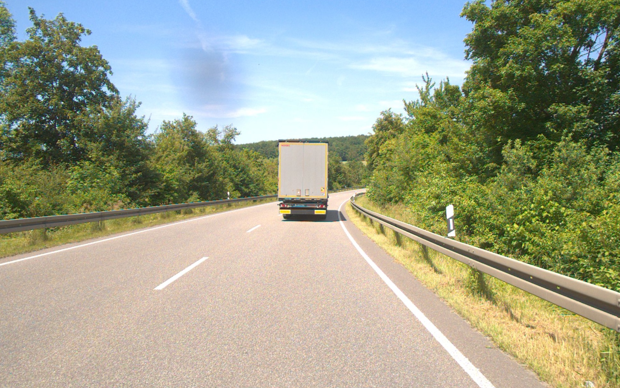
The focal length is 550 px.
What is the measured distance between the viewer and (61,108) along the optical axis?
30.7 metres

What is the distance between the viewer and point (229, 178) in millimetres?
61700

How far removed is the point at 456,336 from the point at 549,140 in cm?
1332

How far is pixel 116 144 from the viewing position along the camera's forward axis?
1324 inches

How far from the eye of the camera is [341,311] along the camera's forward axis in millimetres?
7123

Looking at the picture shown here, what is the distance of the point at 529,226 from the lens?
520 inches

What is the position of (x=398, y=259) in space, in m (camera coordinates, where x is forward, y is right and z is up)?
(12.47, 1.99, -1.42)

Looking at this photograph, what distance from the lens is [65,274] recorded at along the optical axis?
33.0 ft

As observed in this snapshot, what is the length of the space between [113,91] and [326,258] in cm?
2644

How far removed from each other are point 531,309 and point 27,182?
2090 cm

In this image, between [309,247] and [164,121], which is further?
[164,121]

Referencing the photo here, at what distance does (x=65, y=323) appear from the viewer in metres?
6.41

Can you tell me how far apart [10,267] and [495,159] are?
45.2 ft

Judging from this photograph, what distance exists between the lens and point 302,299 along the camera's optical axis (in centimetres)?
808

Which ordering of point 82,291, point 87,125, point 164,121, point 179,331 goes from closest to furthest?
1. point 179,331
2. point 82,291
3. point 87,125
4. point 164,121

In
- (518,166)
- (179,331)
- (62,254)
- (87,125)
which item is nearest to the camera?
(179,331)

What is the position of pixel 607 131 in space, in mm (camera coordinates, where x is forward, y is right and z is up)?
(18569, 10014, 2009)

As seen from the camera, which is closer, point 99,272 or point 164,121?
point 99,272

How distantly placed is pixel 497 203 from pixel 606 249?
5035mm

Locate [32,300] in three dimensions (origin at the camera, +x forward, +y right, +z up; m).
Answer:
(7.65, -3.83, -1.40)

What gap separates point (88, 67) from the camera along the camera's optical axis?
31.7 metres

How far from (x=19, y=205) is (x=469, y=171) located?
648 inches

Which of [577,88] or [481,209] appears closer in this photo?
[481,209]
